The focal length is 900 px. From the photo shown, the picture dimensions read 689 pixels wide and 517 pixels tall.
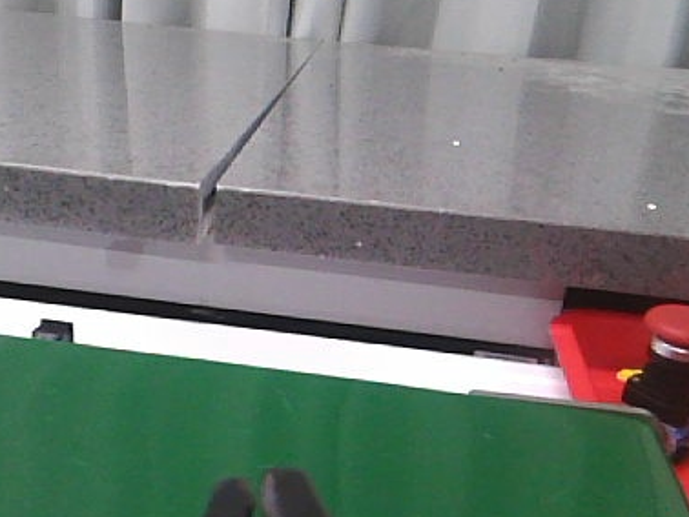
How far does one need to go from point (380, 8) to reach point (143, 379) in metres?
0.835

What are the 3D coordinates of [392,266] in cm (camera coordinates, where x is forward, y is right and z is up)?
(55.9, 2.9, -0.5)

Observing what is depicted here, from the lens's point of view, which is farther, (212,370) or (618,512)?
(212,370)

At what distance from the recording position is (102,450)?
1.051 feet

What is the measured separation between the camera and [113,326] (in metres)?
0.556

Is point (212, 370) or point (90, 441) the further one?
point (212, 370)

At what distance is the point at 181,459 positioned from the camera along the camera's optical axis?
0.321 m

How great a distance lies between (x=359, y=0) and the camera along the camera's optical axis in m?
1.092

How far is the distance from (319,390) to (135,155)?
10.47 inches

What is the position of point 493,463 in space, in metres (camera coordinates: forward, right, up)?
(0.343, 0.056, -0.077)

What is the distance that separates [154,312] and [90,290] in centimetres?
4.6

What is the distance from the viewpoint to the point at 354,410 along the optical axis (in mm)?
365

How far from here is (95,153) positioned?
1.880 feet

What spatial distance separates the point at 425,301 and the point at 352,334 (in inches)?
2.02

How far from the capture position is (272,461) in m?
0.327

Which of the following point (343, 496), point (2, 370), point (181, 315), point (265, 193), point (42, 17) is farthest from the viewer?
point (42, 17)

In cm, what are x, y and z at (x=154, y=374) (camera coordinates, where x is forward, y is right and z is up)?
(37.4, -8.1, -4.9)

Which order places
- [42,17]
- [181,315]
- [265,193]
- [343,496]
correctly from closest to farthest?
[343,496], [265,193], [181,315], [42,17]

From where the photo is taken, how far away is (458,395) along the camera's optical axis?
0.384 m

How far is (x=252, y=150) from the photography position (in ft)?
2.003

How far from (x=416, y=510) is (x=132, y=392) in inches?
4.93

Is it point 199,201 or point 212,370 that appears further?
point 199,201

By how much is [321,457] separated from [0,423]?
0.123 m
